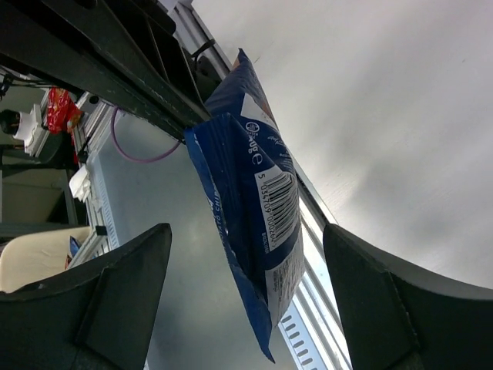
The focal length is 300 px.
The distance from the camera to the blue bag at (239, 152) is 11.1 centimetres.
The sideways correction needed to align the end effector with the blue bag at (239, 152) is 0.2 centimetres left.
